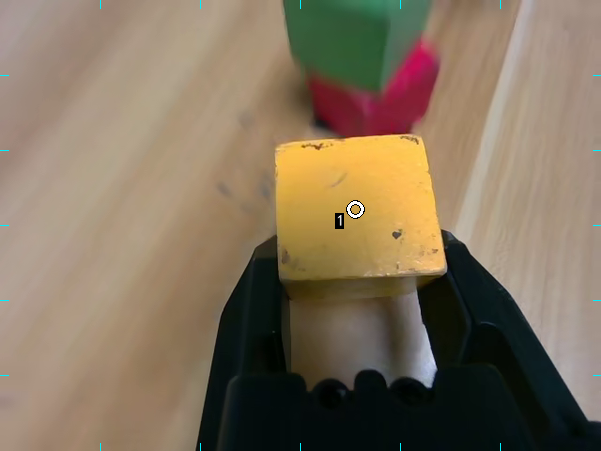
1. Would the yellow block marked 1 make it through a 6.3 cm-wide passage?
Yes
